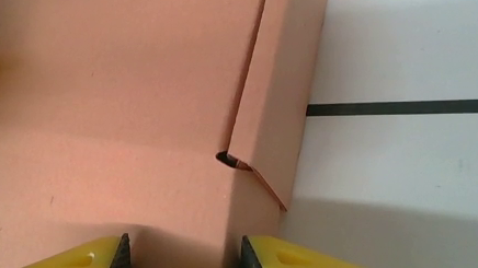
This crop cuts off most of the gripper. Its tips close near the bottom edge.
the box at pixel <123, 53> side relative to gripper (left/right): left
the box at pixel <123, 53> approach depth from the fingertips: 0.04 metres
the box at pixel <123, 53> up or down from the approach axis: up
